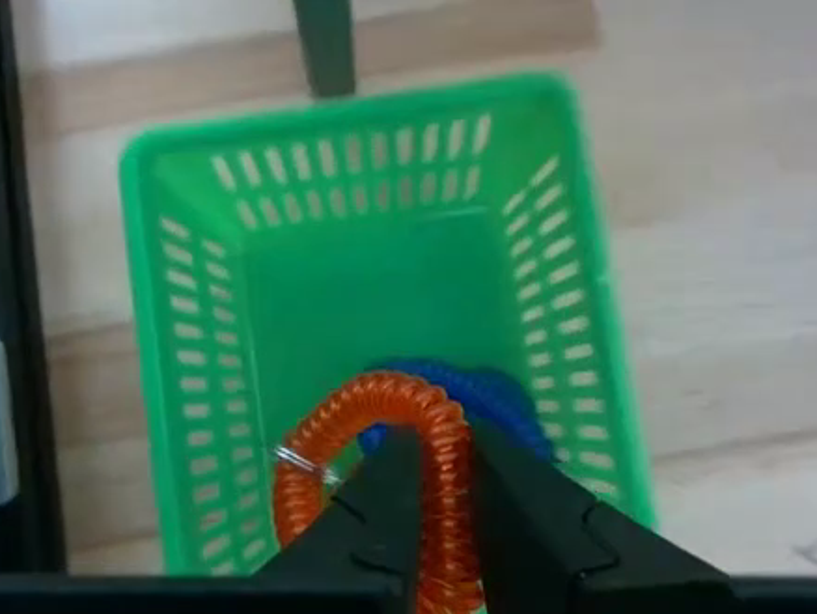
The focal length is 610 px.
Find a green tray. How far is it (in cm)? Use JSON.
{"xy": [368, 230], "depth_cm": 19.7}
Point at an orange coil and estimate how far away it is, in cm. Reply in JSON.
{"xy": [388, 398], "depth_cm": 10.9}
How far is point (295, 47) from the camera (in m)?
0.200
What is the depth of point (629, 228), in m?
0.196
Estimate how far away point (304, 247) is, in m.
0.197
